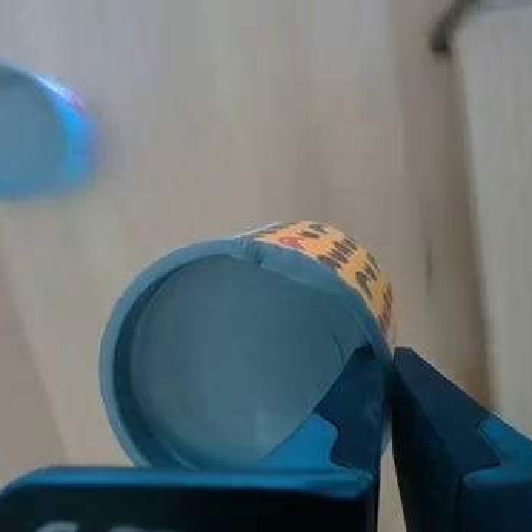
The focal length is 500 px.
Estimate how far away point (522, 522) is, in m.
0.04
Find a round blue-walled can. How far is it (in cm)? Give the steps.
Position in the image: (14, 128)
Edge pixels: (15, 66), (15, 199)
Size in the image = 199 − 66 = 133 px
Physical size ≈ 6.3 cm
Depth = focal length × physical size / size in the image = 500 × 6.3 / 133 = 23.7 cm
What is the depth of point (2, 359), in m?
0.29
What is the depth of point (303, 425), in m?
0.07
